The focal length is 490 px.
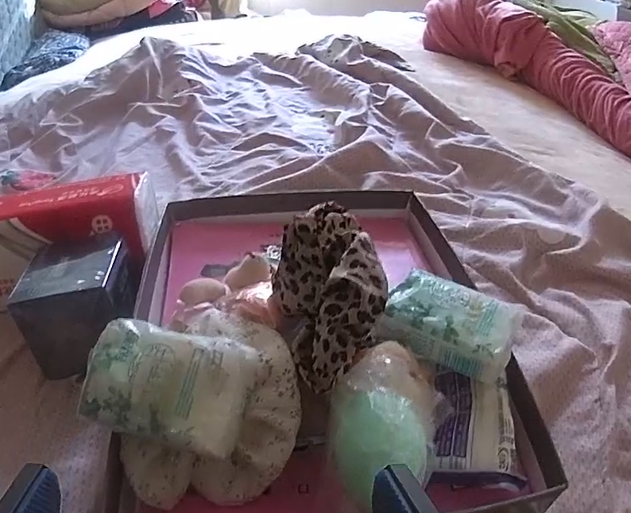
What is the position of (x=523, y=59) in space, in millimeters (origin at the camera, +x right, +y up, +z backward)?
(477, 450, -971)

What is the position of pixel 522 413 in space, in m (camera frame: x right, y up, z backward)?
(0.121, -0.082, -0.253)

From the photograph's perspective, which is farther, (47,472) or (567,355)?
(567,355)

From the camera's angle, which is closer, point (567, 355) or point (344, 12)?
point (567, 355)

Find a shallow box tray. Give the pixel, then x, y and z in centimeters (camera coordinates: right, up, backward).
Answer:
(540, 432), at (12.5, -8.7, -23.3)

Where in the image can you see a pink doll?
[222,289]

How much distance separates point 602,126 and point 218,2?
2.27 meters

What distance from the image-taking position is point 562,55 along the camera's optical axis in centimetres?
88.2

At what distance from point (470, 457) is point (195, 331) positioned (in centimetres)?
16.2

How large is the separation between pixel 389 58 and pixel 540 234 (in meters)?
0.71

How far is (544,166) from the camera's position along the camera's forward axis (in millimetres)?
625

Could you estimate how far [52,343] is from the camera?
0.29m

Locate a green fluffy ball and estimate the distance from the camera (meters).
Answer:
(377, 440), 0.187 meters

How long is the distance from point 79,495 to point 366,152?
444 millimetres

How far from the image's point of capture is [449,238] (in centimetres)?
44.2

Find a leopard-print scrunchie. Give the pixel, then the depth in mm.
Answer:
(334, 293), 219 mm

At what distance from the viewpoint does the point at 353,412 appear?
20.4 centimetres

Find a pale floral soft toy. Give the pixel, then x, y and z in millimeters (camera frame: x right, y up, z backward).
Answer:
(238, 456), at (-35, -94, -217)

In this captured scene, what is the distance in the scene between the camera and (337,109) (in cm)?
74.0

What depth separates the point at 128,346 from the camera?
0.22 metres

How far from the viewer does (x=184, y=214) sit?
0.42 m
